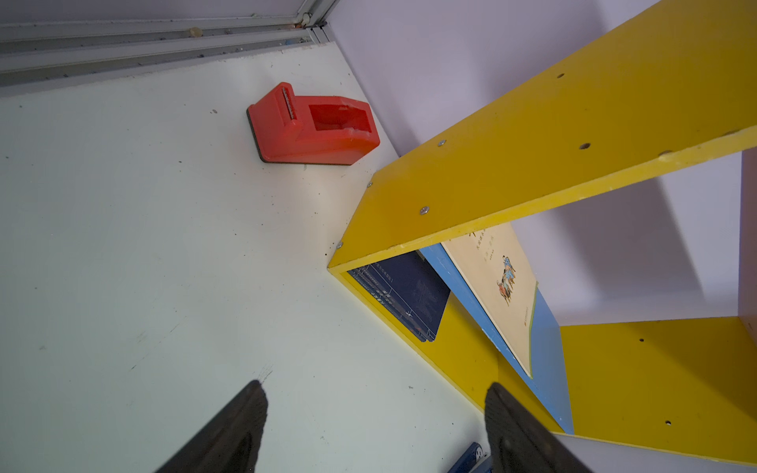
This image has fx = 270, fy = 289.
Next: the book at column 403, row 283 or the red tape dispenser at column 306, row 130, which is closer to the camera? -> the red tape dispenser
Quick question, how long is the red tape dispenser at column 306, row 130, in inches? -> 6.3 inches
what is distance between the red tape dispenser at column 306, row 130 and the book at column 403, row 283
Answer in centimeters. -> 23.0 centimeters
